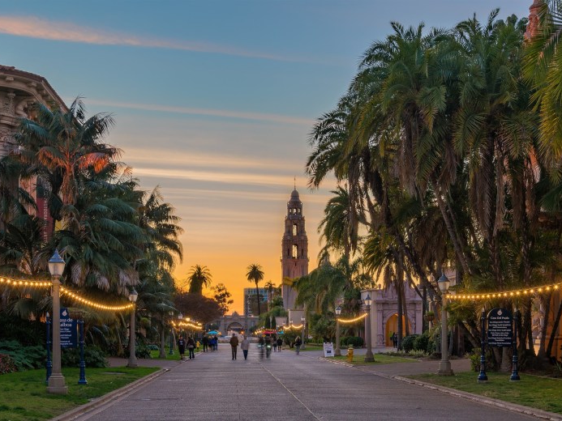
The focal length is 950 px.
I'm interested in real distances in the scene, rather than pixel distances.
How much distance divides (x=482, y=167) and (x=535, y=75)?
15689mm

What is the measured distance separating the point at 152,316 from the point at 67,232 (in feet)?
76.7

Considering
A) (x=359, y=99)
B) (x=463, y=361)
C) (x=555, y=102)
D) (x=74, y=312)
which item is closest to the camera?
(x=555, y=102)

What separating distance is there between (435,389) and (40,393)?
1162cm

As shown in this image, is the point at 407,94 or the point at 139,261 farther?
the point at 139,261

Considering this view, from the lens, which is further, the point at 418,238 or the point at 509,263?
the point at 418,238

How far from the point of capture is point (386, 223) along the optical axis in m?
40.7

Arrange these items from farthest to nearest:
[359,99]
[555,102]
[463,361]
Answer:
1. [463,361]
2. [359,99]
3. [555,102]

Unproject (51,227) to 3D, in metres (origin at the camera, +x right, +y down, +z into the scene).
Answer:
(-11.23, 0.85, 46.50)

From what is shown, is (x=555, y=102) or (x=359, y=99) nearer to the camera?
(x=555, y=102)

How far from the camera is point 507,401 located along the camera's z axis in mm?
22375

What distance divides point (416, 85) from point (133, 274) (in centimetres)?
1647

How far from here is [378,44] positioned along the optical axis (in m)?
37.5

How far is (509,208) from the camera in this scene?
123ft

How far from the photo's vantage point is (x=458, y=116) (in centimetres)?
3299

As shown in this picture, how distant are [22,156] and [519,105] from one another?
20773 mm

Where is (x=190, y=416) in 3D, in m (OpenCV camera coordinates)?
(-1.85, 4.21, 19.42)

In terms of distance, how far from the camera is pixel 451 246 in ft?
141

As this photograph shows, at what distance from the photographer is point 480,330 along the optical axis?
36930 mm

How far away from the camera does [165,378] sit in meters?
37.0

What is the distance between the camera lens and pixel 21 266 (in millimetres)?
43153

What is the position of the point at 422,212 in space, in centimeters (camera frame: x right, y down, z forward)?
(613, 9, 4136)

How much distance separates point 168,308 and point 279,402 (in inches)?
1511
